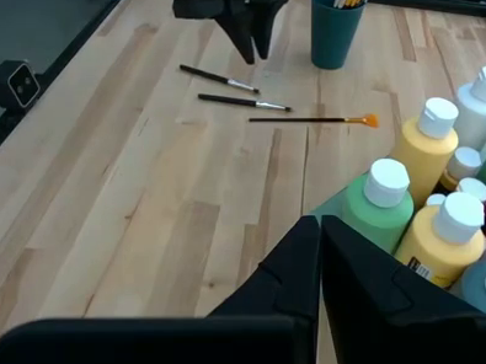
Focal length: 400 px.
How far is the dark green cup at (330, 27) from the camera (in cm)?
57.4
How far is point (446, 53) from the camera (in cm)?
70.1
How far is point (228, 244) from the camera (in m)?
0.407
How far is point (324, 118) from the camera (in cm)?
55.0
